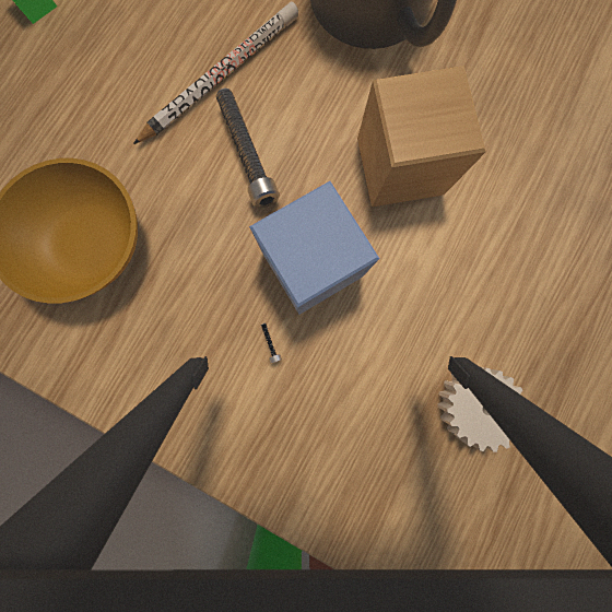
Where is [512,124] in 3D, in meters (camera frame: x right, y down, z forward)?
(0.144, -0.127, 0.210)

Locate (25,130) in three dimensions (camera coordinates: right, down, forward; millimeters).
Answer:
(-194, -121, 208)

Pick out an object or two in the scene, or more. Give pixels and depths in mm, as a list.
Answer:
- block (315,247): 151 mm
- pencil (219,72): 205 mm
- bolt (247,152): 192 mm
- bowl (65,231): 196 mm
- gear (472,415): 176 mm

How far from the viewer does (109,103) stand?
0.211 meters

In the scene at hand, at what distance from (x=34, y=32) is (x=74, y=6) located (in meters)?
0.035

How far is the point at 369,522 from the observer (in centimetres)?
18.2

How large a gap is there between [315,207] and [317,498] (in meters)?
0.170

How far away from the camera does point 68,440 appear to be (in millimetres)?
624

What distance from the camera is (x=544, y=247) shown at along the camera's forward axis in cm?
20.1

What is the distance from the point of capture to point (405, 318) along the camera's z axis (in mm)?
195

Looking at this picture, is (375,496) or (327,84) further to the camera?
(327,84)

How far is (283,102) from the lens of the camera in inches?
8.32

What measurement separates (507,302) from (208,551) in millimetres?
645

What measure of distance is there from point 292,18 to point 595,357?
1.006 feet

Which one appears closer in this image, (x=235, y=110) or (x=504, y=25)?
(x=235, y=110)

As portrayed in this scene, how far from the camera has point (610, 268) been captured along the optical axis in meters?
0.200

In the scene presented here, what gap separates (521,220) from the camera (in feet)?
0.665
